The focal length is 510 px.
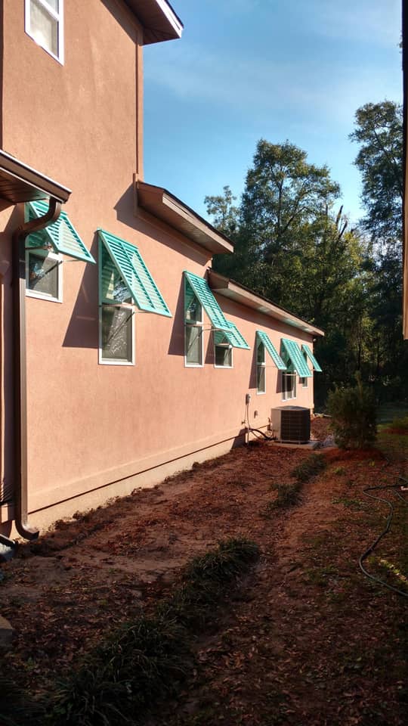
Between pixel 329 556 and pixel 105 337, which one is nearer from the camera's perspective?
pixel 329 556

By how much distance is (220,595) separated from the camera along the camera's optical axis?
427cm

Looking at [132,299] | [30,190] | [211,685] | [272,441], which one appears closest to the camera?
[211,685]

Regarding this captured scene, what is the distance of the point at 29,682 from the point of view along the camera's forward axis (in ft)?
9.80

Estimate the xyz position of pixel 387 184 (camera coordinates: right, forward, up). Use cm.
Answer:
(1114, 3083, 1077)

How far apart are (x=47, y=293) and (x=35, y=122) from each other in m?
1.96

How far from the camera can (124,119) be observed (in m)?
8.01

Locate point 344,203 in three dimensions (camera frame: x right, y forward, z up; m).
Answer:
(10.50, 38.16, 11.91)

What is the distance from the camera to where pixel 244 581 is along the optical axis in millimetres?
4723

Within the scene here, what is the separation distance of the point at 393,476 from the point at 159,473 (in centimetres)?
431

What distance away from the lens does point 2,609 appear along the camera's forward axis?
390 centimetres

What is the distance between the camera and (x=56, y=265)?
629cm

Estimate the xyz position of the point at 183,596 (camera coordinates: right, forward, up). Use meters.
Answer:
(-0.17, 4.10, -1.88)

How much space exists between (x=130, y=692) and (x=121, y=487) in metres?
4.96

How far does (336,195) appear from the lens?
3416 cm

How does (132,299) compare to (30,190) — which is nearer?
(30,190)

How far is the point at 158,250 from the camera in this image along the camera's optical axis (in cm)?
920

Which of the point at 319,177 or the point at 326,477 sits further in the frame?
the point at 319,177

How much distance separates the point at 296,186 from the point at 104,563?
32300mm

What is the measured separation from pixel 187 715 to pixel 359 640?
140 cm

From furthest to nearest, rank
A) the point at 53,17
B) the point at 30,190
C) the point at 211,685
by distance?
the point at 53,17 > the point at 30,190 > the point at 211,685

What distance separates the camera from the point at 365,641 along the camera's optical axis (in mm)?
3529

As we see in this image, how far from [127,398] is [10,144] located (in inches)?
154
